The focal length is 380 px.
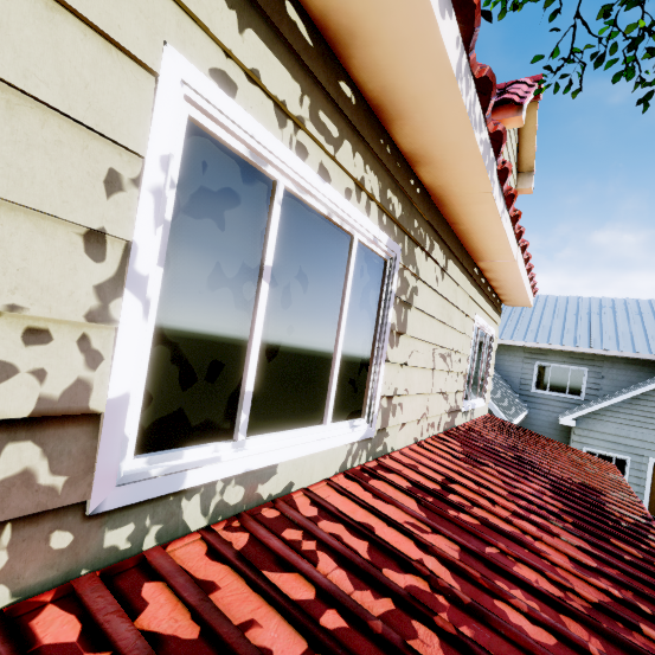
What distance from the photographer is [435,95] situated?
208 cm

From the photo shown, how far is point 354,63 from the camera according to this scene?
6.36ft

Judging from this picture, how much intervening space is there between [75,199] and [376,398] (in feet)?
7.14

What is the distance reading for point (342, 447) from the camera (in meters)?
2.38

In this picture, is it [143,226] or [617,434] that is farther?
[617,434]

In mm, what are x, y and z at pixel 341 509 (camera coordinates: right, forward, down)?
(72, 1919, 942)

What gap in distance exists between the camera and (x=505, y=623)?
1.46 meters

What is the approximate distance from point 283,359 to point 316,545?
0.83 meters

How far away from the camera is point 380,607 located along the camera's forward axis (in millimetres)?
1340

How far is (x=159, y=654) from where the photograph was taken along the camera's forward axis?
0.92 metres

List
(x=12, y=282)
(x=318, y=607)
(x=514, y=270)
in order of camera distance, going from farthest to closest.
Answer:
(x=514, y=270) > (x=318, y=607) > (x=12, y=282)

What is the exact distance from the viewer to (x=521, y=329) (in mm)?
18539

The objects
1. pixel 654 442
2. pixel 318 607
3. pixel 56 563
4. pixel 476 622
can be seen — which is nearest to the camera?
pixel 56 563

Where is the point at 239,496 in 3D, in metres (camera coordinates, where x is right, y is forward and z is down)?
(-0.38, 1.59, 0.73)

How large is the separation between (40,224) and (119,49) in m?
0.54

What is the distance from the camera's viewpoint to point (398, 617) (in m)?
1.32

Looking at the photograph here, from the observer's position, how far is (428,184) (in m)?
3.09

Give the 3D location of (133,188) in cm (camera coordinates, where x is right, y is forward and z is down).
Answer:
(-56, 110, -40)

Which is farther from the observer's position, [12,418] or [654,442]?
[654,442]

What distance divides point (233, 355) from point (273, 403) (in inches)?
14.7

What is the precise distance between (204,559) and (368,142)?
7.29 feet

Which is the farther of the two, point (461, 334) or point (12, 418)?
point (461, 334)

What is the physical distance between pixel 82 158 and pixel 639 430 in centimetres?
1707
